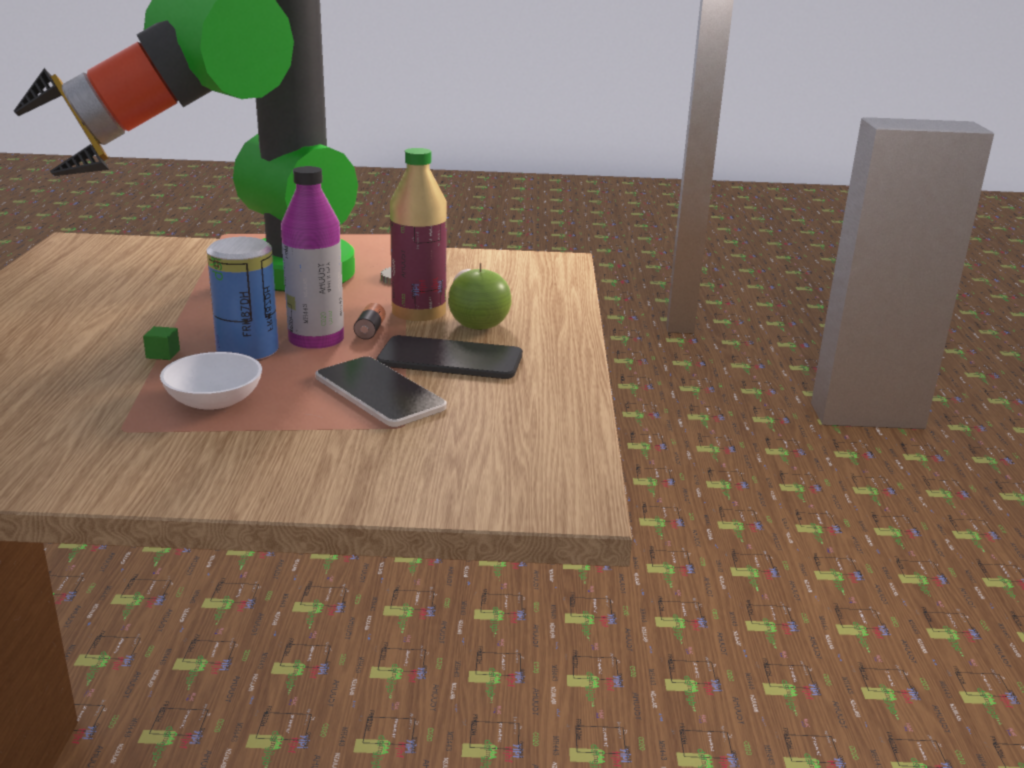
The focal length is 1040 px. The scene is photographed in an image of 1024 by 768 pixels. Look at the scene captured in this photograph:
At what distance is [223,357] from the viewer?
105.8 cm

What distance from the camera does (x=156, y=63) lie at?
3.428 feet

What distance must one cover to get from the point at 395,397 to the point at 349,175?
0.392 m

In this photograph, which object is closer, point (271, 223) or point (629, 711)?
point (271, 223)

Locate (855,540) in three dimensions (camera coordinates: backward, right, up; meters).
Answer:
(-2.534, 0.839, -0.382)

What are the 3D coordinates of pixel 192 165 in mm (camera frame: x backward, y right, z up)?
(-5590, -1721, 1177)

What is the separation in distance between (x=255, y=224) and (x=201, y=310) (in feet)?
11.756

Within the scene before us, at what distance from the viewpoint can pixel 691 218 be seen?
3.502 metres

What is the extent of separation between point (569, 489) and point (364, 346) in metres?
0.363

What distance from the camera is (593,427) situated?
1004mm

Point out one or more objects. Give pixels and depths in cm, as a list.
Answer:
- cube (161, 343): 110.1 cm
- bowl (211, 379): 105.3 cm

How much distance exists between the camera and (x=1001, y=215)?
5.226m

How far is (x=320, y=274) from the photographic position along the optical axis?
1.115m

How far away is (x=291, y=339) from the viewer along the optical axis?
1.157 meters

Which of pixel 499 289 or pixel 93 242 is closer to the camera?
pixel 499 289

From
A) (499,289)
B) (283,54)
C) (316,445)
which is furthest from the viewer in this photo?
(499,289)

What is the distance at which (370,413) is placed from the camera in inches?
39.72

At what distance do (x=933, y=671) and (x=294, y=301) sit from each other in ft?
5.309
